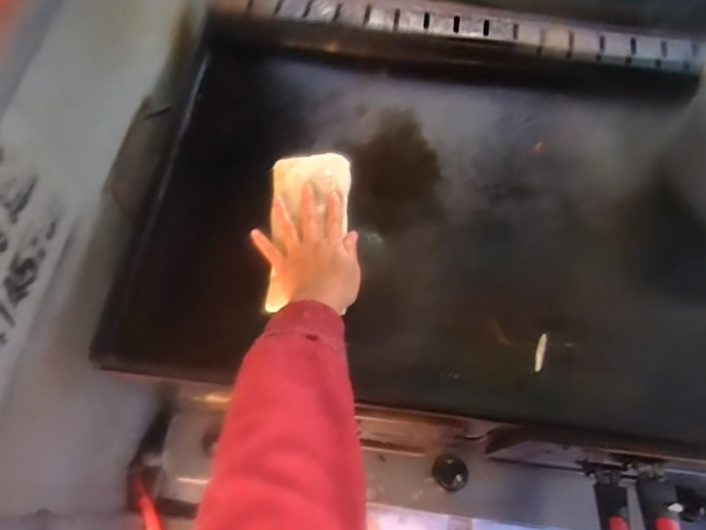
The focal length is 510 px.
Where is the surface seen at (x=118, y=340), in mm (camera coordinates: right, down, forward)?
(-253, 83, 557)

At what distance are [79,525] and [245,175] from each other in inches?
17.84

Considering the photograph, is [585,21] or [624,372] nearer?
[624,372]

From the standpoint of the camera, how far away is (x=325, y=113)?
2.205 ft

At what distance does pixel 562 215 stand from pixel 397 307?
230 mm

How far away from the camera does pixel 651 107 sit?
2.064 feet

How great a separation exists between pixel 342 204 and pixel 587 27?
0.413 m

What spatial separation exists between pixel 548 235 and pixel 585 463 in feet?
0.935

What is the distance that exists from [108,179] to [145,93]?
13.0 cm

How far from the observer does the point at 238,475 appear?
0.307m

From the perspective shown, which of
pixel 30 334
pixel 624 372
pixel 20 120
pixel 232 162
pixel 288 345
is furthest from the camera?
pixel 232 162

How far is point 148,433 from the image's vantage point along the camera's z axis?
2.549 ft

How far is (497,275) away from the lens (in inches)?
22.76

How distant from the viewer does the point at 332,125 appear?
66.0 cm

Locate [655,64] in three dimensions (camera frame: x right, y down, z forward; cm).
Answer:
(36.4, -23.8, 61.8)

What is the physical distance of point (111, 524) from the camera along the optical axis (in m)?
0.704

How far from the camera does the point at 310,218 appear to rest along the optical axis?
23.16 inches

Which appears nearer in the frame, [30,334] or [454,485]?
[30,334]

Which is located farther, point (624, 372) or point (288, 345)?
point (624, 372)

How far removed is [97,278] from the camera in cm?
60.3

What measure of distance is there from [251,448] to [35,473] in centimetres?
34.7

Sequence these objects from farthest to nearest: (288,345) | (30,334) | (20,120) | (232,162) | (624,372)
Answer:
(232,162), (624,372), (30,334), (20,120), (288,345)

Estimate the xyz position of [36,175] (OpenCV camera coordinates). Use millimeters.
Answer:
(-289, -81, 484)
